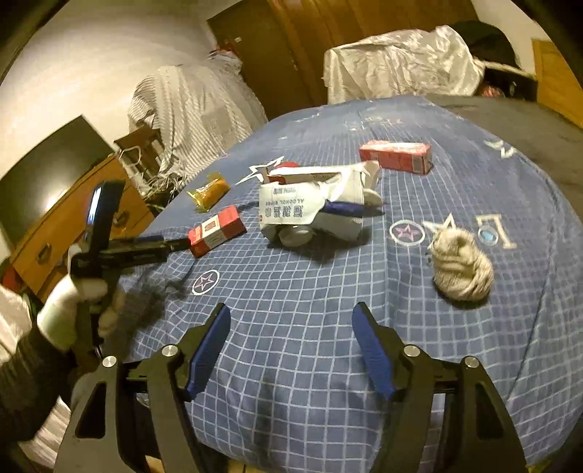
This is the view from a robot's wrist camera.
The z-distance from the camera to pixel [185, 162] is 123 centimetres.
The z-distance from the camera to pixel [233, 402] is 14 centimetres.
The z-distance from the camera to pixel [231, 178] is 55 centimetres.
